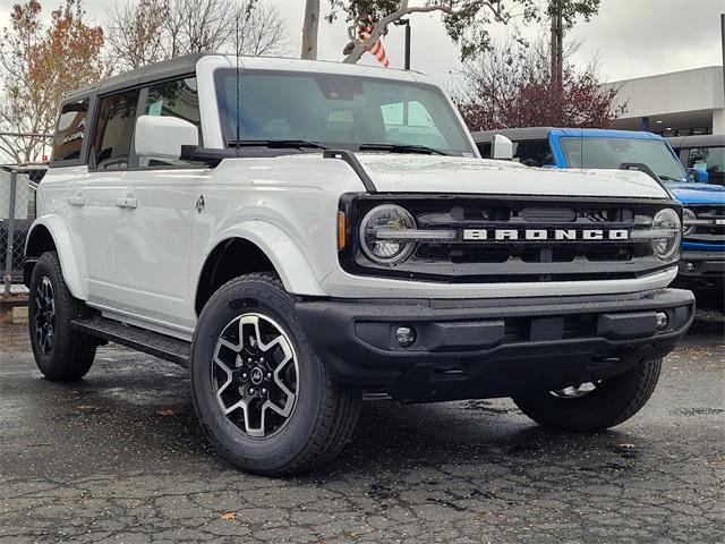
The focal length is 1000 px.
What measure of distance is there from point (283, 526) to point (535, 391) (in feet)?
4.94

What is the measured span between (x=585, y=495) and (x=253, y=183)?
1992 mm

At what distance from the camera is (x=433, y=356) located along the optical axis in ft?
12.8

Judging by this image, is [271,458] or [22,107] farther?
[22,107]

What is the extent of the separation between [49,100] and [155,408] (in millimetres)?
27756

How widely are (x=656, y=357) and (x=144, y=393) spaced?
339 centimetres

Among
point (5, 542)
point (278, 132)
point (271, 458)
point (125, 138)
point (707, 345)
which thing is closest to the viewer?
point (5, 542)

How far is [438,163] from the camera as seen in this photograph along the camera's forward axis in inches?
180

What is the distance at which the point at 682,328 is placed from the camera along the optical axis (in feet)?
15.1

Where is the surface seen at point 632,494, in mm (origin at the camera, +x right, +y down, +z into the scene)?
(1125, 927, 4148)

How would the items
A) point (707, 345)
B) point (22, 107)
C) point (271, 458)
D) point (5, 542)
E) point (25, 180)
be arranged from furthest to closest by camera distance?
point (22, 107) → point (25, 180) → point (707, 345) → point (271, 458) → point (5, 542)

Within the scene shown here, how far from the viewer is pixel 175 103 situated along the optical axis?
18.5 ft

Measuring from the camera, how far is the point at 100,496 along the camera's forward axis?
4.04 m

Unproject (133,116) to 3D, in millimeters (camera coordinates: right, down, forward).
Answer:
(-1408, -956, 6117)

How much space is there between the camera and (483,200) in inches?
161

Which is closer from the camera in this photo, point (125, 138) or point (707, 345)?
point (125, 138)

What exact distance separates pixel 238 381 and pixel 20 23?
32.2 m

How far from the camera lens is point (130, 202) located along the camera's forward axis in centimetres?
561

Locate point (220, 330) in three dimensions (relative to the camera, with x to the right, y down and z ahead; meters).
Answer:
(-0.64, 0.26, 4.52)

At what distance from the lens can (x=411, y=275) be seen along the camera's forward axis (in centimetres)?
398

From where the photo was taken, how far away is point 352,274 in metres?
3.95

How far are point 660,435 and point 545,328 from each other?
1.53 metres

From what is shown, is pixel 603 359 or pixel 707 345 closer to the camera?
pixel 603 359
